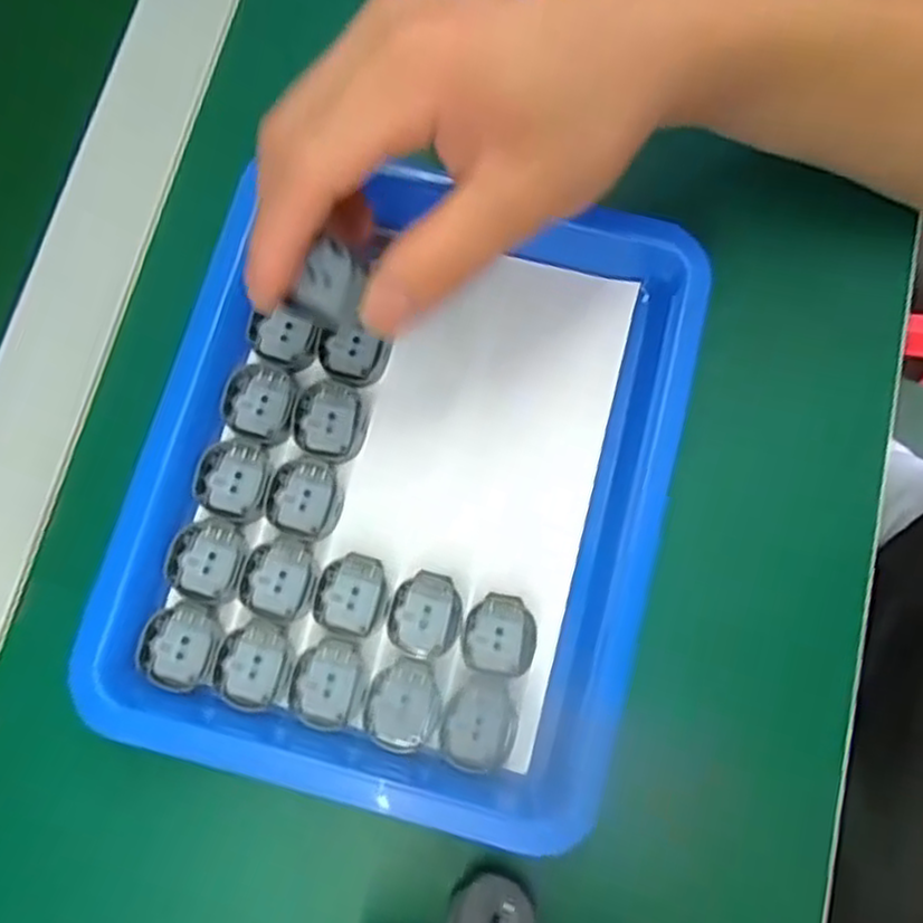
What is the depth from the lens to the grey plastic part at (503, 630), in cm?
27.9
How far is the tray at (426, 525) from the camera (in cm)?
28.8
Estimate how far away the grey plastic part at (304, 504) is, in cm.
28.2
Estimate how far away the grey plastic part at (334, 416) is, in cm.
28.9
